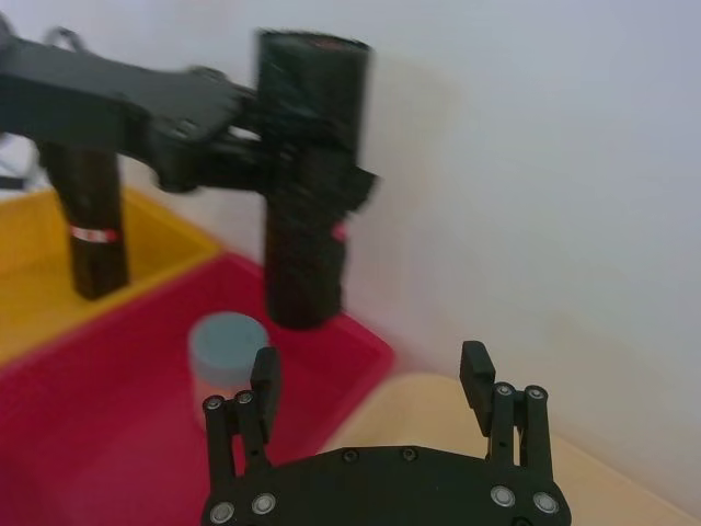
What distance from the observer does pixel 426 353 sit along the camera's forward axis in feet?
1.104

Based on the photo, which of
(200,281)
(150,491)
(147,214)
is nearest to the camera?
(150,491)

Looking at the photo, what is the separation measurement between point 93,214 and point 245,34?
0.172m

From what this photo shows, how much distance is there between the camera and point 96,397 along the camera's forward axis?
0.311 metres

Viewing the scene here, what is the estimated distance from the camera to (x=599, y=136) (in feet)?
0.727

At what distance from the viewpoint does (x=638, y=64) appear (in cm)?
20.1

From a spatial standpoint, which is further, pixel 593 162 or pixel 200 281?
pixel 200 281

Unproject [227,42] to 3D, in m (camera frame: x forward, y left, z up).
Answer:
(0.329, 0.096, 0.170)

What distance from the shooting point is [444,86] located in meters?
0.256

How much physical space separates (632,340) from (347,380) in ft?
0.658

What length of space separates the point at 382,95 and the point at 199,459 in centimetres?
27.3

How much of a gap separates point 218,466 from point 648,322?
0.239 metres

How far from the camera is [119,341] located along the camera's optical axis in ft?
1.014

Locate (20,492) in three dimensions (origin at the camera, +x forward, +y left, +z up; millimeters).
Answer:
(256, 199, -138)

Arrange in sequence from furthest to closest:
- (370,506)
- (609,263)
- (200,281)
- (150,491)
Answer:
(200,281) > (150,491) > (609,263) > (370,506)

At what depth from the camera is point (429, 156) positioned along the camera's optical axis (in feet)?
0.913

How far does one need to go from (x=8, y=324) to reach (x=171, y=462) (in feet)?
0.635

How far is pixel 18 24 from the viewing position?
47.0cm

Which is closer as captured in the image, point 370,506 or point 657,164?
point 370,506

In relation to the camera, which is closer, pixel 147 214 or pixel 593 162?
pixel 593 162

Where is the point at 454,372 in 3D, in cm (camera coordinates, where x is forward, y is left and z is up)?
(32.8, -7.7, -8.3)

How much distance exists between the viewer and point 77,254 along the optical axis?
0.335 meters

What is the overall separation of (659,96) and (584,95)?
32mm
